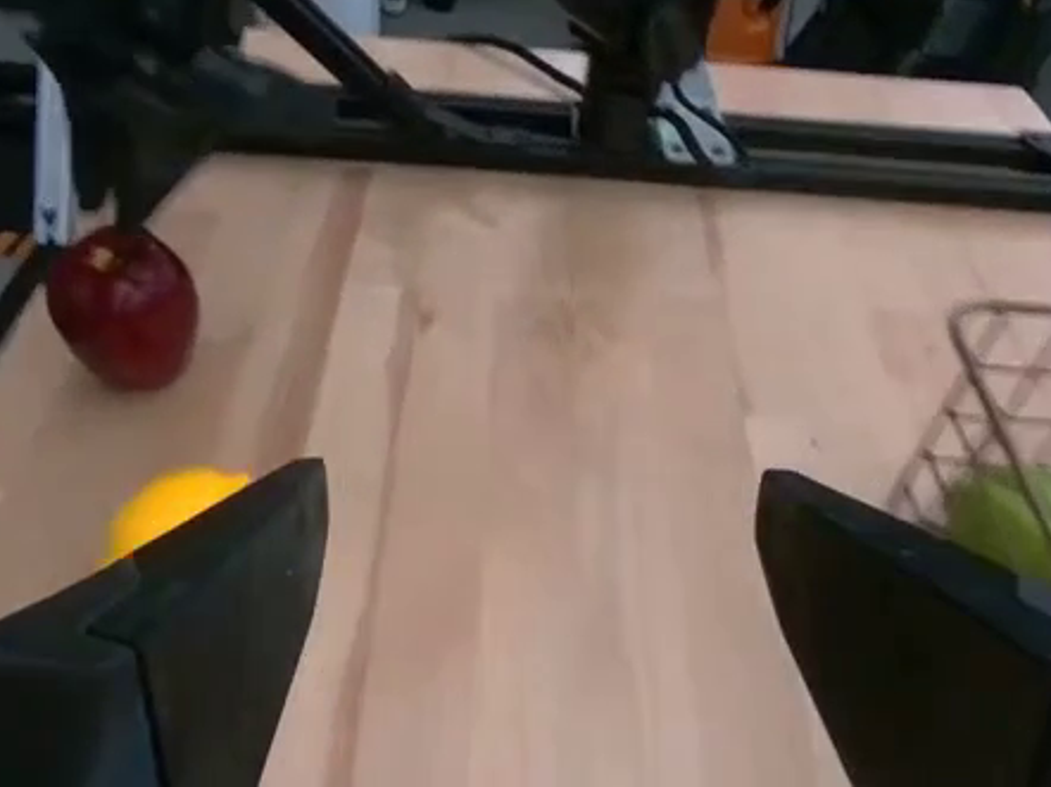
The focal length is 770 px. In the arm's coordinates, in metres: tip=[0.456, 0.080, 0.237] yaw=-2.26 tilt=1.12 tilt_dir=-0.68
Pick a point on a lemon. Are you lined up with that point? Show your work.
Lemon: pixel (193, 488)
Where the gripper would land if it went straight down: below the image
Gap right in the image ~ -0.134 m
Gap up in the image ~ 0.123 m
Image right, in the arm's axes = (cos(yaw), sin(yaw)) = (cos(-2.26), sin(-2.26)) = (-0.636, -0.772)
Image up, in the arm's axes = (-sin(yaw), cos(yaw)) = (0.772, -0.636)
Move = gap right * image right + gap up * image up = -0.134 * (-0.636, -0.772) + 0.123 * (0.772, -0.636) = (0.180, 0.025) m
Target = tip + move = (0.456, 0.080) + (0.180, 0.025) = (0.636, 0.105) m
Distance to move = sqrt(0.180**2 + 0.025**2) = 0.182 m
Lined up (within 0.02 m)? 0.182 >= 0.02, so no
